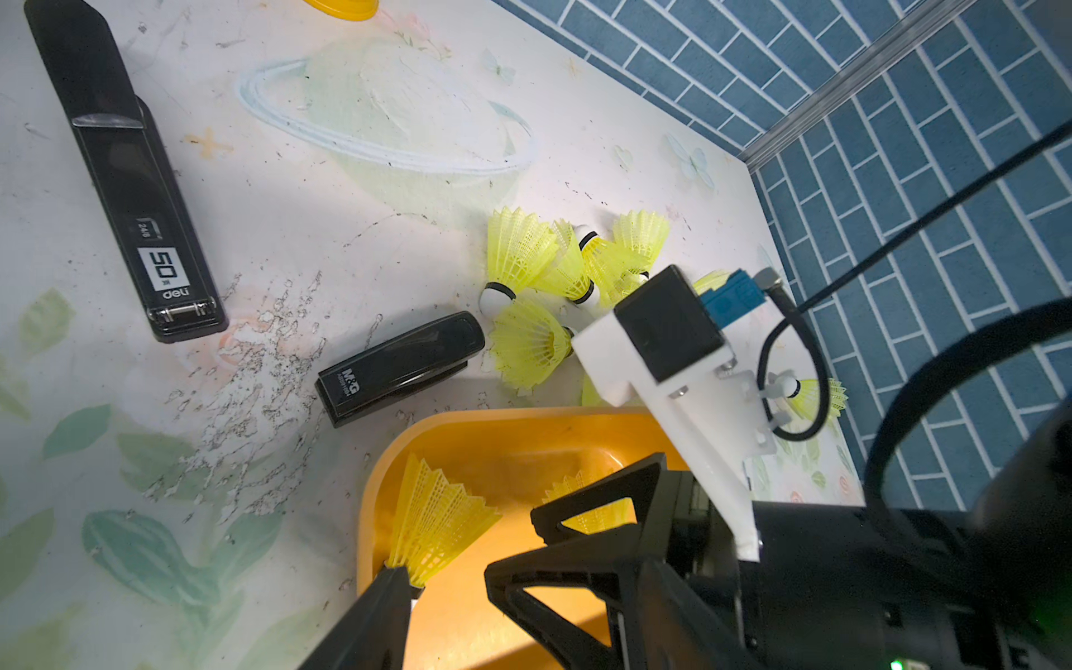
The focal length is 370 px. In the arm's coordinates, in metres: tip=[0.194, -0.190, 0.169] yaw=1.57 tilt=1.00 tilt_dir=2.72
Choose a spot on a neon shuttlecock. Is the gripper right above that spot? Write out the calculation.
Neon shuttlecock: at (522, 247)
Going straight down, the gripper lands at: (397, 551)
Error right in the picture ≈ 0.071 m
Error up in the picture ≈ 0.202 m
Picture right, in the arm's axes = (cos(yaw), sin(yaw)) = (cos(1.57), sin(1.57)) = (0.001, 1.000)
Picture up, in the arm's axes = (-sin(yaw), cos(yaw)) = (-1.000, 0.001)
Move = error right · picture right + error up · picture up = 0.071 · (0.001, 1.000) + 0.202 · (-1.000, 0.001) = (-0.202, 0.071) m
Goal = tip + move = (0.194, -0.190) + (-0.202, 0.071) = (-0.008, -0.119) m
Length of the move = √((-0.202)² + 0.071²) = 0.214 m
Lined up (within 0.02 m)? 0.214 ≥ 0.02, so no
